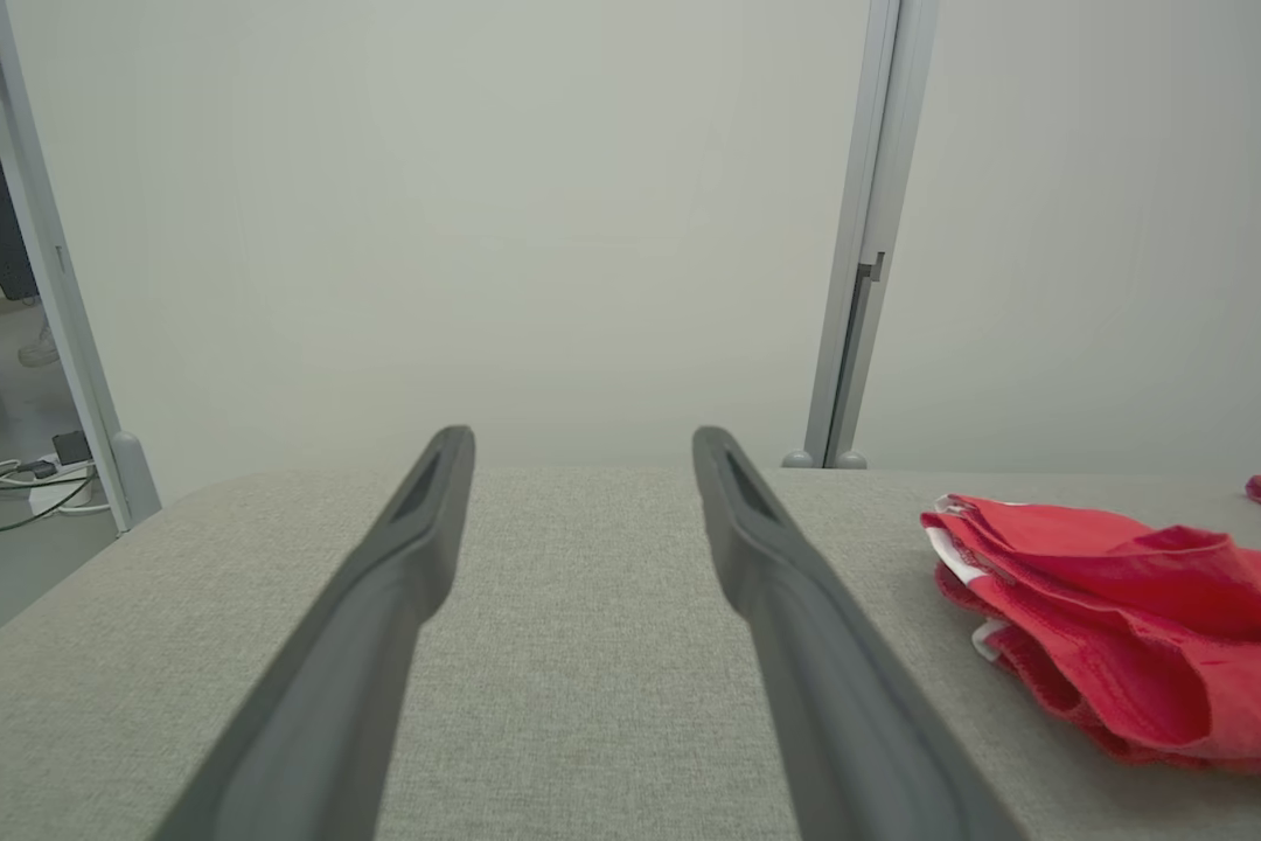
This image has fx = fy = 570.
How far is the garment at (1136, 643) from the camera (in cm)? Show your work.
Real size ≈ 9.2 cm
Opposite edges: (1118, 757), (1155, 531)
Size in the image = √((1155 - 1118)² + (757 - 531)²) = 229 px
Distance = focal length · real size / size in the image = 570 · 9.2 / 229 = 22.9 cm
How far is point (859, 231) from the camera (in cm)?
68.1
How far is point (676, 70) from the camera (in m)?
0.630
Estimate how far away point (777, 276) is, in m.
0.705
